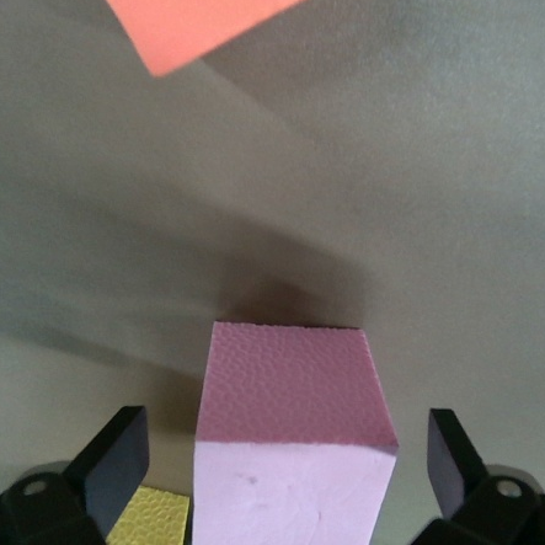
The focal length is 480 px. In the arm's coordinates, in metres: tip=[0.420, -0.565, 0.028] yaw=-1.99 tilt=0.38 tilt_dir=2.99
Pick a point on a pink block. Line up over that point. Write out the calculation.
Pink block: pixel (289, 427)
Going straight down, the gripper lands at: (287, 435)
Gap right in the image ≈ 0.001 m
Gap up in the image ≈ 0.020 m
Image right, in the arm's axes = (cos(yaw), sin(yaw)) = (cos(-1.99), sin(-1.99)) = (-0.407, -0.913)
Image up, in the arm's axes = (-sin(yaw), cos(yaw)) = (0.913, -0.407)
Move = gap right × image right + gap up × image up = 0.001 × (-0.407, -0.913) + 0.020 × (0.913, -0.407) = (0.018, -0.009) m
New position = tip + move = (0.420, -0.565) + (0.018, -0.009) = (0.438, -0.574) m
Length of the move = √(0.018² + (-0.009)²) = 0.02012 m
Lined up to begin with (within 0.02 m)? 0.02012 ≥ 0.02, so no
